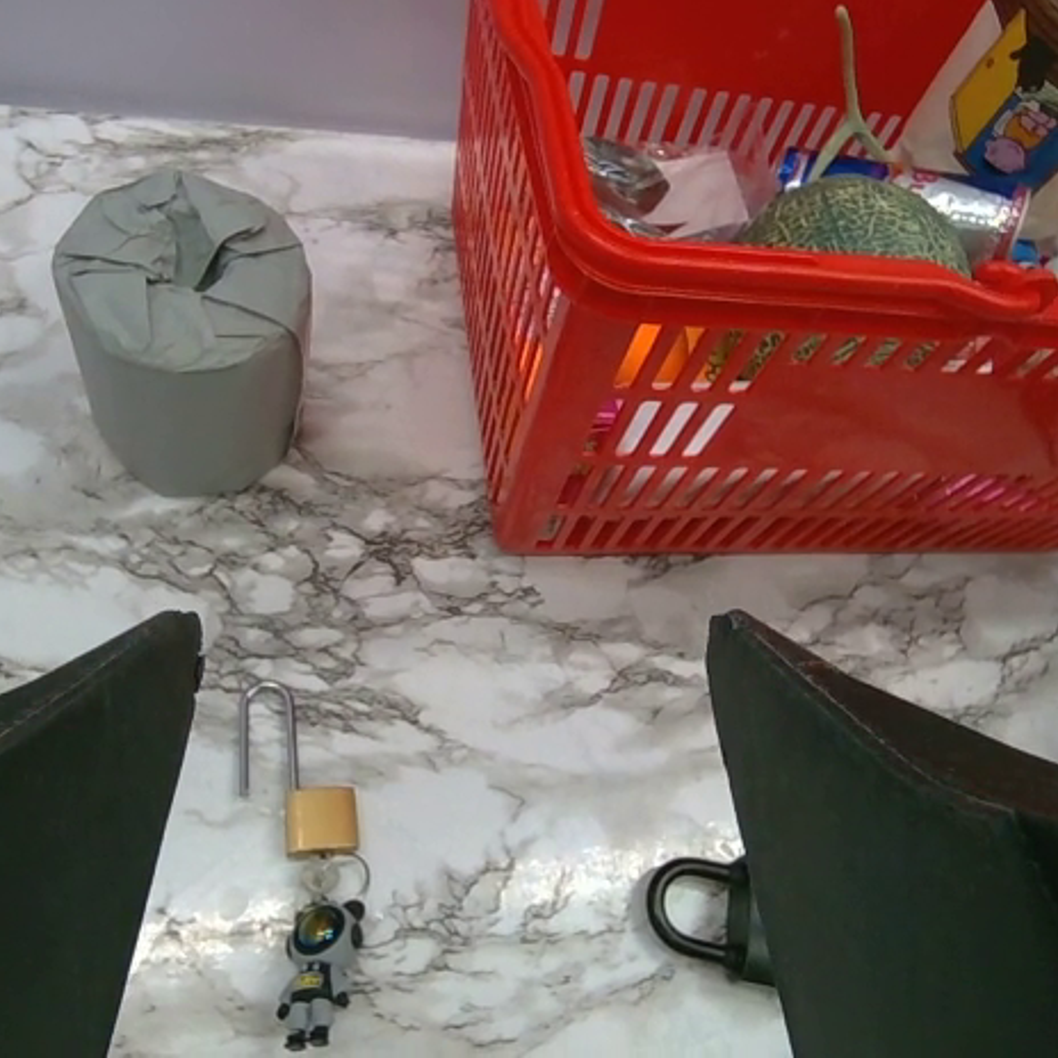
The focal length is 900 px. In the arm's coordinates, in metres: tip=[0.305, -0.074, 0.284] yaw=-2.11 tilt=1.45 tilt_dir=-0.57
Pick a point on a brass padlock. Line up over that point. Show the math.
Brass padlock: pixel (318, 812)
Spot straight below the gripper: (336, 900)
Gap right in the picture ≈ -0.010 m
Gap up in the picture ≈ 0.035 m
Picture right, in the arm's axes = (cos(yaw), sin(yaw)) = (cos(-2.11), sin(-2.11)) = (-0.513, -0.858)
Picture up, in the arm's axes = (-sin(yaw), cos(yaw)) = (0.858, -0.513)
Move = gap right * picture right + gap up * picture up = -0.010 * (-0.513, -0.858) + 0.035 * (0.858, -0.513) = (0.035, -0.009) m
Goal = tip + move = (0.305, -0.074) + (0.035, -0.009) = (0.340, -0.083) m
Length of the move = sqrt(0.035^2 + (-0.009)^2) = 0.036 m
Already lined up (within 0.02 m)? 0.036 >= 0.02, so no
